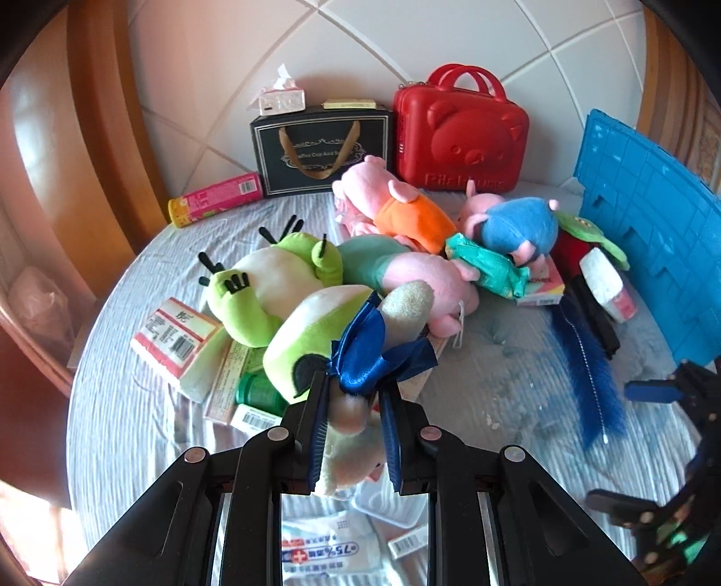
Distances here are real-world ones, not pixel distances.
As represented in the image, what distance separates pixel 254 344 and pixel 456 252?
227 mm

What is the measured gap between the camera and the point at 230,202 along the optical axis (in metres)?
0.517

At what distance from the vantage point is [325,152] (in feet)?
1.622

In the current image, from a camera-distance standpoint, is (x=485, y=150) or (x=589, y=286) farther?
(x=485, y=150)

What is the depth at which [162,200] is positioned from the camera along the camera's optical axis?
546 mm

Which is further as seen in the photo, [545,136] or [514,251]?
[545,136]

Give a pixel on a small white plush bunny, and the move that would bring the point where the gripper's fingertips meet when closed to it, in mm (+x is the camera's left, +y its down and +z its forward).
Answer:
(349, 451), offset (2, 27, -22)

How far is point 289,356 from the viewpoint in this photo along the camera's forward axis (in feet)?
0.694

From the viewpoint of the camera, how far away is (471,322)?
340 mm

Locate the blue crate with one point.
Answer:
(649,226)

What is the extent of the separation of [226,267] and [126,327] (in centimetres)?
20.7

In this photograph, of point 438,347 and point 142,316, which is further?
point 142,316

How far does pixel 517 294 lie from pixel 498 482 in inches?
10.13

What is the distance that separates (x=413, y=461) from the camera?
0.070 m

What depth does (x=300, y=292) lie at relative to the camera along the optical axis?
0.267 metres

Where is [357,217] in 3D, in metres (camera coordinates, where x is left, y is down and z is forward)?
(-0.002, -0.140, 0.413)

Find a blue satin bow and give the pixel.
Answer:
(374, 356)

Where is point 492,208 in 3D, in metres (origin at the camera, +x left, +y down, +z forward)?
(-0.190, -0.138, 0.336)

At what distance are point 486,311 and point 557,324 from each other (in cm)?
11.4

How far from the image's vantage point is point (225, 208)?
20.54 inches
